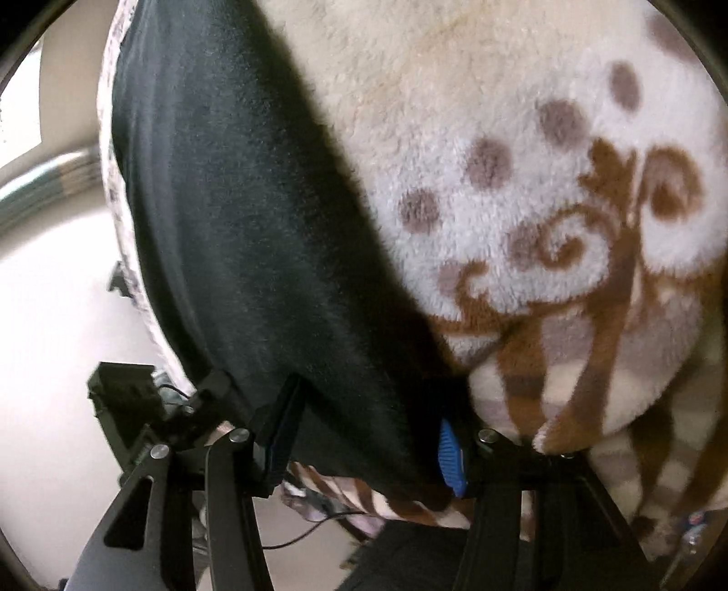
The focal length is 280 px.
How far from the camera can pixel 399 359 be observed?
0.106 metres

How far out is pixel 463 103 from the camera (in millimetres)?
55

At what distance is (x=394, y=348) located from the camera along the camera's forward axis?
105mm
